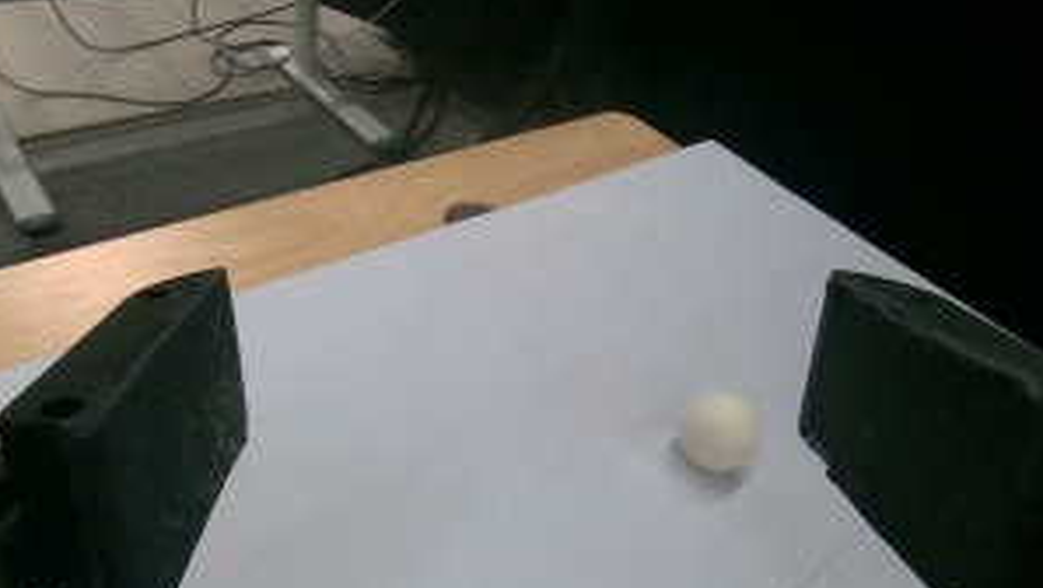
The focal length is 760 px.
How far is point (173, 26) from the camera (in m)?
2.198
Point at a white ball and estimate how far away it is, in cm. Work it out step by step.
Location: (719, 421)
Edges: (680, 432), (757, 432)
Size in the image = 757 - 680 = 77 px
Real size ≈ 3.6 cm
Depth = focal length · real size / size in the image = 760 · 3.6 / 77 = 35.5 cm
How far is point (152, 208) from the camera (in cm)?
159.2
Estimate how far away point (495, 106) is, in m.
2.038
